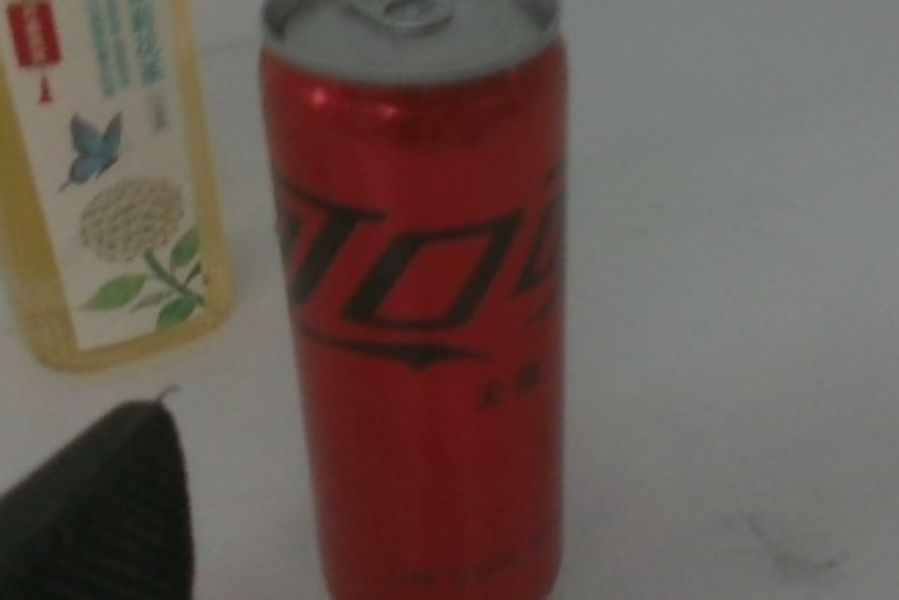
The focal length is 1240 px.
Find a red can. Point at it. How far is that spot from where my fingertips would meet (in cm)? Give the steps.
Where the fingertips would meet: pixel (563, 486), depth ≈ 11.9 cm
Red can: pixel (415, 78), depth ≈ 20.5 cm
Ahead = object depth − fingertip depth = 20.5 − 11.9 = 8.6 cm
Right of the fingertips ≈ -2.2 cm
Down from the fingertips ≈ -4.5 cm
Total distance = √(ahead² + right² + down²) = √(8.6² + (-2.2)² + (-4.5)²) = 10.0 cm
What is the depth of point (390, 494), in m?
0.254
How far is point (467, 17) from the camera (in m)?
0.226
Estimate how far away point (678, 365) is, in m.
0.365
